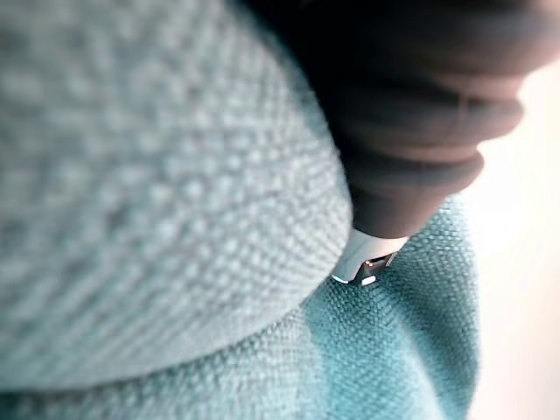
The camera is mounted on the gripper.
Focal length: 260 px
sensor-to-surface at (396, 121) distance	6.0 centimeters
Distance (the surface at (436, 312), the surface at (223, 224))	8.4 centimeters
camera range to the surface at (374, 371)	9.3 centimeters
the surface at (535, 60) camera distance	5.3 centimeters
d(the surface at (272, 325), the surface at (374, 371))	4.1 centimeters
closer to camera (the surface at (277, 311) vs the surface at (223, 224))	the surface at (223, 224)
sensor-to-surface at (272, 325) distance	8.6 centimeters
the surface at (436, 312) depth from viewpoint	9.6 centimeters
